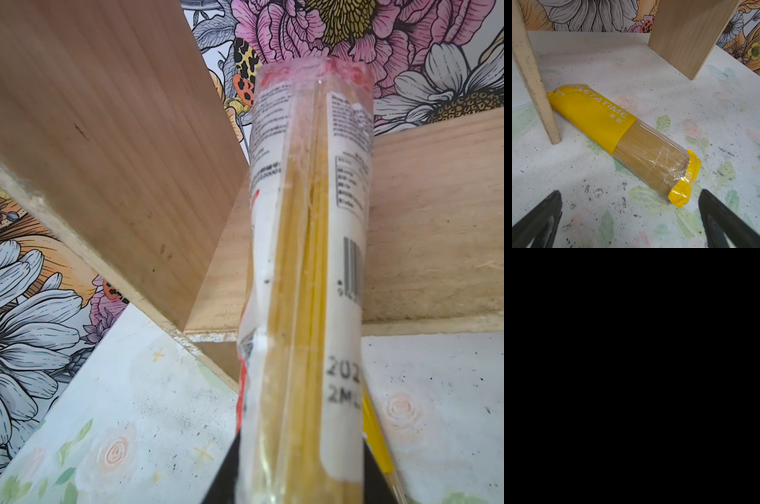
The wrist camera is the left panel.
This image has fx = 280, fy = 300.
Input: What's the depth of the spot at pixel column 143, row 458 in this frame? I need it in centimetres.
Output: 39.0 cm
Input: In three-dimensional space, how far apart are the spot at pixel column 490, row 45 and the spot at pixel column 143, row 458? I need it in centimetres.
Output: 65.2 cm
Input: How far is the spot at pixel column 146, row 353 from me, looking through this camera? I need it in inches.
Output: 20.2 in
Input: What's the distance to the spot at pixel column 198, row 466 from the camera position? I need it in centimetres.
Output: 34.9 cm
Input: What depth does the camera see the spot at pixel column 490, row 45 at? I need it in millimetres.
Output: 307 mm
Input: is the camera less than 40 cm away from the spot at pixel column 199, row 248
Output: yes
